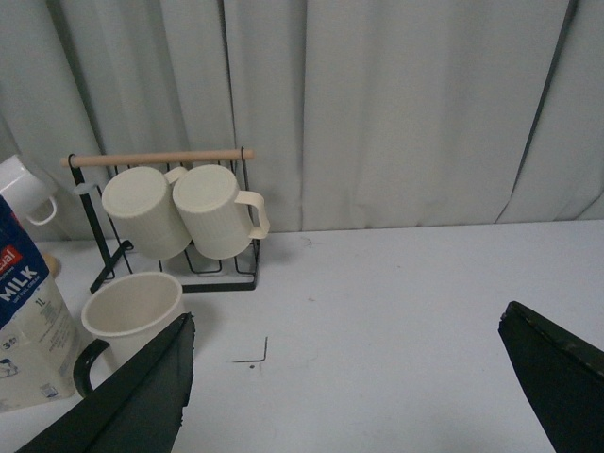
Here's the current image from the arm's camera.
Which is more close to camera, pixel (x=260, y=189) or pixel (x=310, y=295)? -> Pixel (x=310, y=295)
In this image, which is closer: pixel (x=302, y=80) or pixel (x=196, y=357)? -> Pixel (x=196, y=357)
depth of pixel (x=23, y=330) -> Roughly 32.8cm
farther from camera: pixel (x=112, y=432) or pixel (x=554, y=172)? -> Pixel (x=554, y=172)
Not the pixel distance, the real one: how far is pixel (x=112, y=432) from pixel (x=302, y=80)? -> Roughly 49.4cm
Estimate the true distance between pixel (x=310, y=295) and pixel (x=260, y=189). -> Roughly 18.9cm
